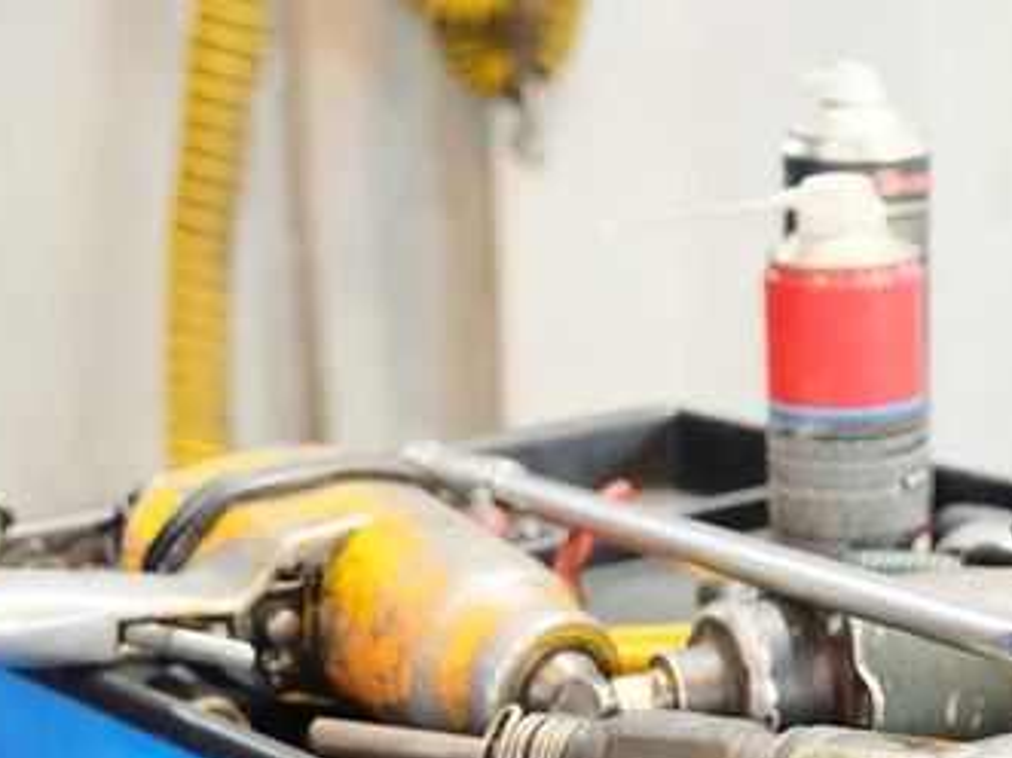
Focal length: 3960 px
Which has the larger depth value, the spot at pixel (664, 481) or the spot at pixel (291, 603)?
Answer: The spot at pixel (664, 481) is farther.
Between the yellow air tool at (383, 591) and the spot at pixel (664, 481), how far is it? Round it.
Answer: Close to 0.4 m.
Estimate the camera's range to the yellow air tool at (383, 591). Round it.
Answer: Roughly 1.5 m from the viewpoint.
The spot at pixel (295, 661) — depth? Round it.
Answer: The camera is 1.5 m from the spot at pixel (295, 661).
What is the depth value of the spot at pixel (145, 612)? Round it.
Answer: 1.5 m from the camera.
